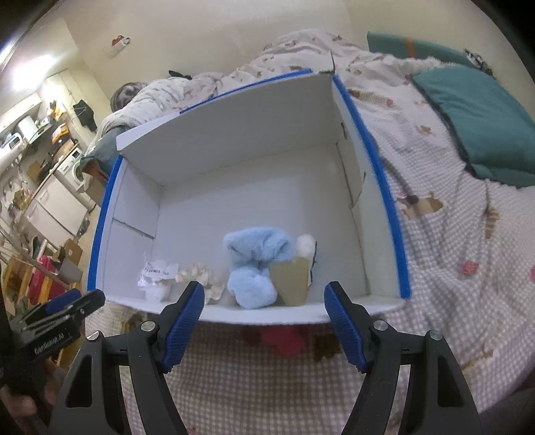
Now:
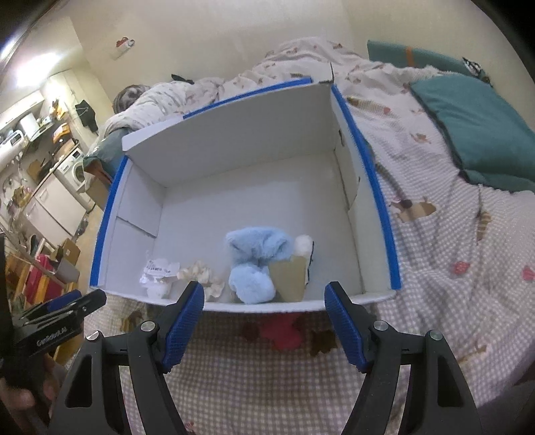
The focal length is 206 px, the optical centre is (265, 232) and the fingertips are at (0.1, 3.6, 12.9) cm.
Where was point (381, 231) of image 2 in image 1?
[388, 229]
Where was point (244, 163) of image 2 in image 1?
[243, 159]
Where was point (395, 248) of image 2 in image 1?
[402, 247]
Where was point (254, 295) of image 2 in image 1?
[255, 300]
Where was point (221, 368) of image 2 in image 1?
[223, 373]
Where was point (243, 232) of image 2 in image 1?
[243, 233]
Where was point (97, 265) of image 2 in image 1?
[94, 268]
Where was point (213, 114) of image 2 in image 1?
[211, 108]
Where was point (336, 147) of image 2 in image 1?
[339, 140]
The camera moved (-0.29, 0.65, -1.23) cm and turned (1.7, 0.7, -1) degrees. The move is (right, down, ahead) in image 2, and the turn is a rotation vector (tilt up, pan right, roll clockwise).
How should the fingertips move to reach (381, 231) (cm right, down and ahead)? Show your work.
Match in image 1: (388, 229)
Lens distortion: too large to triangulate
Estimated depth ≈ 12.7 cm
Right of the camera ≈ 8.0 cm
Down from the camera ≈ -0.1 cm
Offset = (right, down, depth) − fingertips = (8.0, -0.1, 12.7) − (0.1, 3.6, 12.9) = (7.9, -3.7, -0.2) cm
Between the fingers? no
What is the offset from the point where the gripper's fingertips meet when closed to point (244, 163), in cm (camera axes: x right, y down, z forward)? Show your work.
Match in image 1: (243, 159)
Lens distortion: small
Corrected for the turn = (243, 159) rotated by (-1.7, -0.7, 1) degrees = (242, 165)
Parallax in x = 242 − 244 = -2 px, too small to triangulate
Estimated depth ≈ 32.4 cm
Right of the camera ≈ -3.5 cm
Down from the camera ≈ -11.3 cm
Offset = (right, down, depth) − fingertips = (-3.5, -11.3, 32.4) − (0.1, 3.6, 12.9) = (-3.6, -14.9, 19.5) cm
Between the fingers? no
